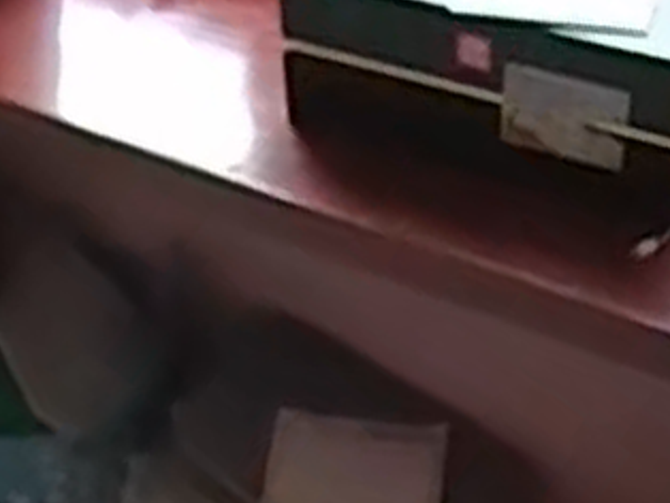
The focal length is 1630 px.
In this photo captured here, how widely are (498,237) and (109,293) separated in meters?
0.729

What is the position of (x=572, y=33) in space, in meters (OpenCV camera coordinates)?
(0.154, -0.142, 1.057)

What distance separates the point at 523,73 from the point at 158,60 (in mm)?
633

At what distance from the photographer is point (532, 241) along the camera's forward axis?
111.9 centimetres

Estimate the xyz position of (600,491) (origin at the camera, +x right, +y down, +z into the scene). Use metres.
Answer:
(0.250, 0.226, 1.512)

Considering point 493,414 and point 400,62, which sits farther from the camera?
point 493,414

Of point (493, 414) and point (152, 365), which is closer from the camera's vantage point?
point (493, 414)

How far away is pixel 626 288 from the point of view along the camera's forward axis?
1078mm

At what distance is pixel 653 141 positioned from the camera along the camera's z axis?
1.060m

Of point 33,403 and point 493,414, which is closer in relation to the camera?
point 493,414

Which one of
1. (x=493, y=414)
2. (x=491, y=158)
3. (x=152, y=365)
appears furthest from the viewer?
(x=152, y=365)

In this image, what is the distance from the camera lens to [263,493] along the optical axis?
5.295 ft

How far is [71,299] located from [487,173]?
2.578 ft

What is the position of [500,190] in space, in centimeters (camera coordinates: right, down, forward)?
(11.4, -4.2, 112.6)

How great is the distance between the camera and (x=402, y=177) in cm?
116.5

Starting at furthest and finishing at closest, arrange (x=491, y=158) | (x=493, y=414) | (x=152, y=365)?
(x=152, y=365), (x=493, y=414), (x=491, y=158)

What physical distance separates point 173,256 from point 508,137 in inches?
28.22

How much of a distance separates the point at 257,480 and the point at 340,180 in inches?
20.11

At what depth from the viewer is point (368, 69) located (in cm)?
115.6

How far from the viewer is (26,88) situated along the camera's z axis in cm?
134.5

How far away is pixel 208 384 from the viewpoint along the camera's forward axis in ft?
5.630

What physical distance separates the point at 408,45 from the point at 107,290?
728 millimetres

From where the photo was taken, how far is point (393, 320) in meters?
1.622
